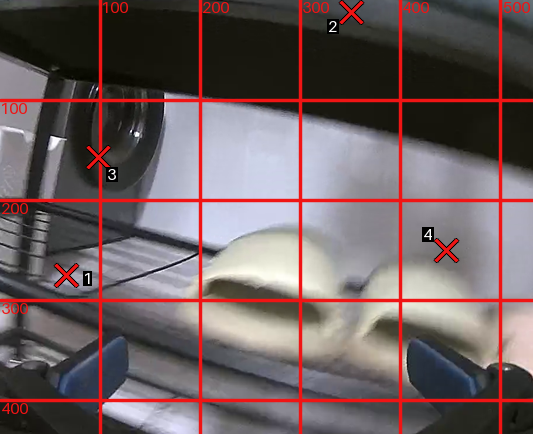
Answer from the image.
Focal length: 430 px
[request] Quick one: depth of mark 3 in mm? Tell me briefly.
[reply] Around 1285 mm.
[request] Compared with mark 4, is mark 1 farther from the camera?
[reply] No
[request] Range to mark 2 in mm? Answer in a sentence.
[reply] It's roughly 196 mm from the lens.
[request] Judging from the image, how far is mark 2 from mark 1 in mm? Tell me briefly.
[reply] About 1068 mm, straight-line.
